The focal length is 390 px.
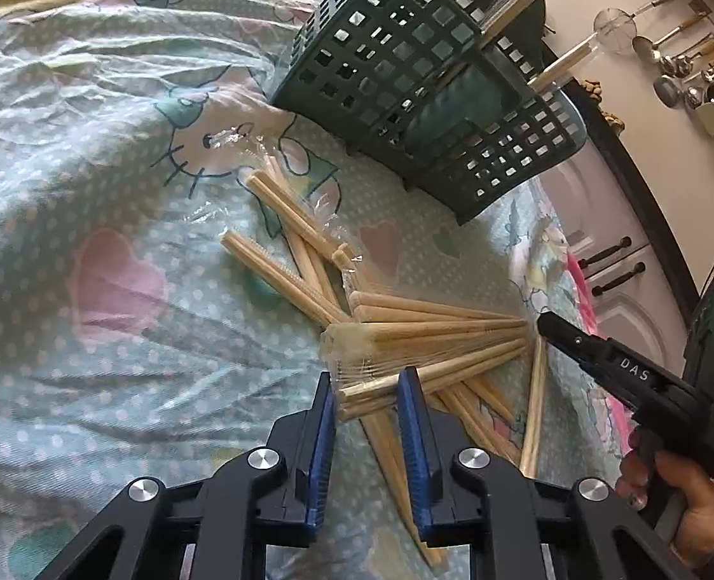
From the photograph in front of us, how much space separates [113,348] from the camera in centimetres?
9.3

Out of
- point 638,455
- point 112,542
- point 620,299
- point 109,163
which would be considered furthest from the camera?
point 620,299

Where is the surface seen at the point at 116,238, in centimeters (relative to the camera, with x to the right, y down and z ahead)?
(-7.6, -1.6, 10.6)

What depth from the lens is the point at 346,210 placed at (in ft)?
0.631

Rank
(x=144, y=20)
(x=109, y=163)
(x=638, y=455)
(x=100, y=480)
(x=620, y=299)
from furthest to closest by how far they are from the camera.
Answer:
(x=620, y=299), (x=638, y=455), (x=144, y=20), (x=109, y=163), (x=100, y=480)

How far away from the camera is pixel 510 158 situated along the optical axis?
0.235m

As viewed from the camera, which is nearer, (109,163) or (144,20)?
(109,163)

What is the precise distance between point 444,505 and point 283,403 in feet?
0.221

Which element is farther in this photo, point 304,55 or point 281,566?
point 304,55

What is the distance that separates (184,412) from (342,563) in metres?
0.069

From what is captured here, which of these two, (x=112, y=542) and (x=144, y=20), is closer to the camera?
(x=112, y=542)

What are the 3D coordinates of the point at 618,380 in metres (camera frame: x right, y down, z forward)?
(0.158, 0.055, 0.195)

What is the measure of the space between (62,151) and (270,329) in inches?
3.66

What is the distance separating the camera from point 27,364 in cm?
7.3

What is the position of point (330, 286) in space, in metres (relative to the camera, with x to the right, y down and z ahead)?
(-0.011, -0.001, 0.159)

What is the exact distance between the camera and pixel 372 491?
12.8 centimetres

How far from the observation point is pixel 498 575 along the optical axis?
0.046 metres

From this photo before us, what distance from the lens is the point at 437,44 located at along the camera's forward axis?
0.547ft

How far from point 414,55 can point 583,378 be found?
0.331 m

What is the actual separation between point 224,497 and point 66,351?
0.195 feet

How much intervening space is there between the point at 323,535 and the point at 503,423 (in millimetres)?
137

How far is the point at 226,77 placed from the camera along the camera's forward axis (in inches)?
6.85

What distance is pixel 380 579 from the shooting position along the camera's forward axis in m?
0.108
